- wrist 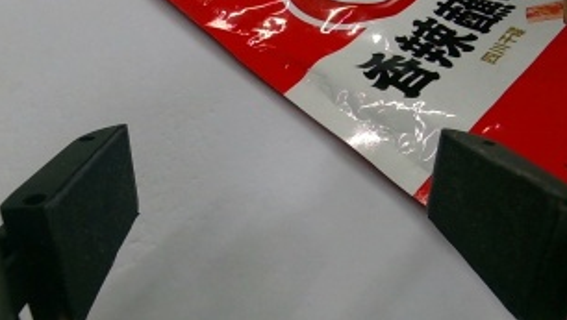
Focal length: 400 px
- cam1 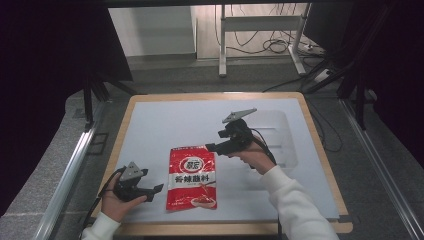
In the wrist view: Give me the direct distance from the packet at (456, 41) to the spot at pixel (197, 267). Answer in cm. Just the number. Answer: 13.3
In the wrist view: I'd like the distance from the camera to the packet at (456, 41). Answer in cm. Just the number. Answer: 16.6
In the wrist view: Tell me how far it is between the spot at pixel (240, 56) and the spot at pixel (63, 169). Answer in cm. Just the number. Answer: 9.8
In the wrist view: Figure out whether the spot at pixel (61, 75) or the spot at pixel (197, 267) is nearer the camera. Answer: spot at pixel (197, 267)
